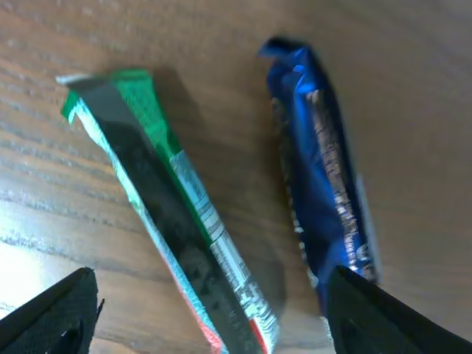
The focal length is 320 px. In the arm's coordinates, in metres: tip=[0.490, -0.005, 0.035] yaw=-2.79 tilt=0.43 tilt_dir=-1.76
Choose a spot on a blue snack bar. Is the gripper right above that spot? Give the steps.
Blue snack bar: pixel (319, 187)
Where the gripper would land: (197, 274)
Error right in the picture ≈ 0.049 m
Error up in the picture ≈ 0.029 m
Picture right, in the arm's axes = (cos(yaw), sin(yaw)) = (cos(-2.79), sin(-2.79)) = (-0.939, -0.344)
Picture up, in the arm's axes = (-sin(yaw), cos(yaw)) = (0.344, -0.939)
Move = error right * picture right + error up * picture up = 0.049 * (-0.939, -0.344) + 0.029 * (0.344, -0.939) = (-0.036, -0.044) m
Target = tip + move = (0.490, -0.005) + (-0.036, -0.044) = (0.454, -0.049) m
Length of the move = sqrt((-0.036)^2 + (-0.044)^2) = 0.057 m
Lined up (within 0.02 m)? 0.057 >= 0.02, so no
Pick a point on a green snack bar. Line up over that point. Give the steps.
Green snack bar: pixel (166, 206)
Where the gripper would land: (197, 274)
Error right in the picture ≈ -0.010 m
Error up in the picture ≈ 0.024 m
Picture right, in the arm's axes = (cos(yaw), sin(yaw)) = (cos(-2.79), sin(-2.79)) = (-0.939, -0.344)
Picture up, in the arm's axes = (-sin(yaw), cos(yaw)) = (0.344, -0.939)
Move = error right * picture right + error up * picture up = -0.010 * (-0.939, -0.344) + 0.024 * (0.344, -0.939) = (0.018, -0.019) m
Target = tip + move = (0.490, -0.005) + (0.018, -0.019) = (0.508, -0.024) m
Length of the move = sqrt(0.018^2 + (-0.019)^2) = 0.026 m
Lined up before the move (within 0.02 m)? 0.026 >= 0.02, so no
